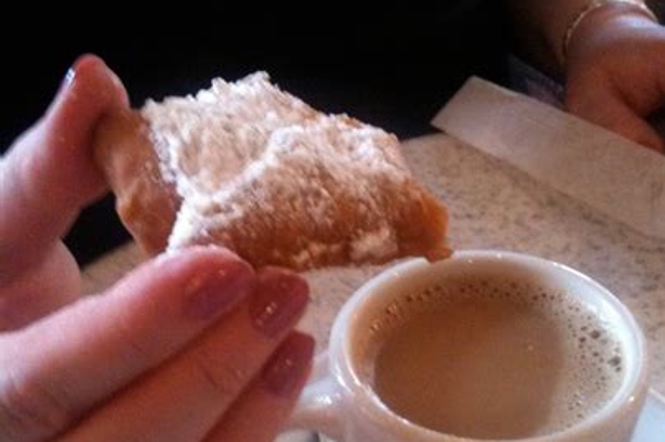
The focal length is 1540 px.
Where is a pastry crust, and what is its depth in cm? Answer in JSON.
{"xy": [266, 182], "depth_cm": 38.6}
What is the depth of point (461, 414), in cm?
45.7
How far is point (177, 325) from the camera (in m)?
0.367
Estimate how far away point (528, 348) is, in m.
0.480
